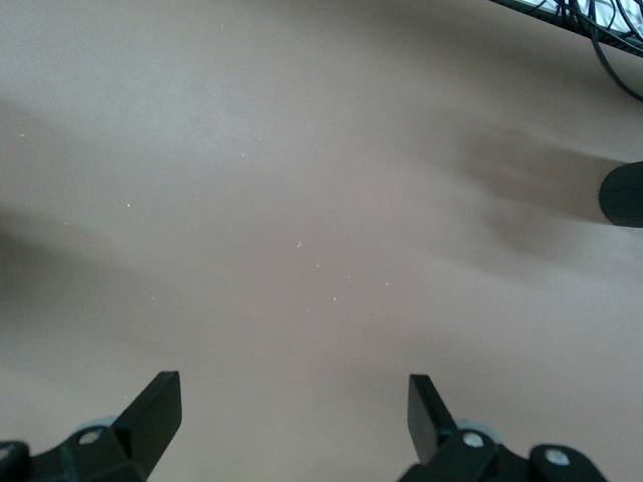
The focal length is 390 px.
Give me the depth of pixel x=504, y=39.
around 56.5 centimetres
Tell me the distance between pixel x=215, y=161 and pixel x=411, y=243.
around 32.1 centimetres
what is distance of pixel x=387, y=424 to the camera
around 62.0 centimetres
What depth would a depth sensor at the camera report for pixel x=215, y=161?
around 58.4 centimetres
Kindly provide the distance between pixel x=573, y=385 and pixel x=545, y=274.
around 18.6 centimetres
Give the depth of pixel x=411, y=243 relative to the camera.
around 59.3 centimetres
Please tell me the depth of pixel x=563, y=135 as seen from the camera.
around 57.7 centimetres
